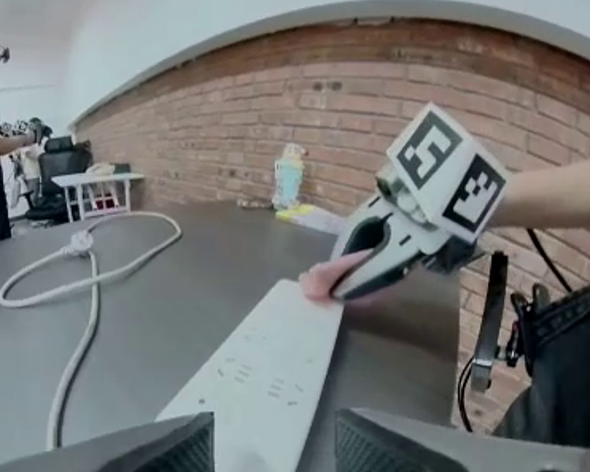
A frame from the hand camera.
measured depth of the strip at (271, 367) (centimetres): 15.7
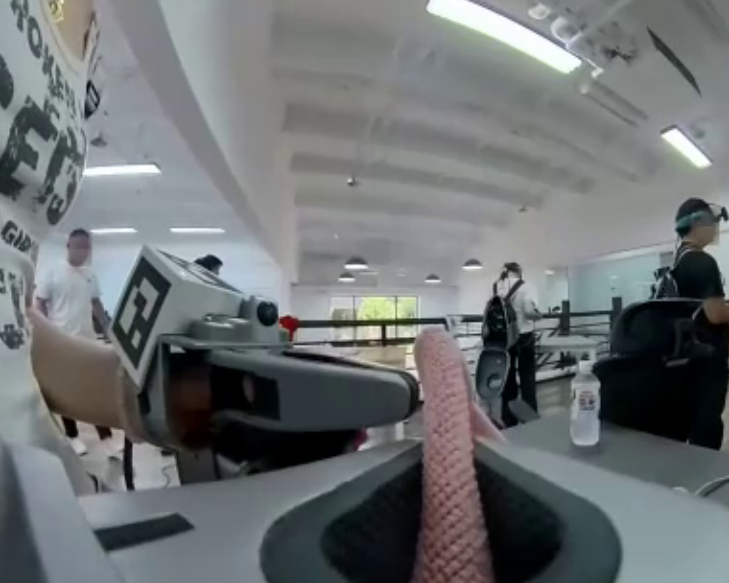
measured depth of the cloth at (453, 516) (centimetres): 6.6
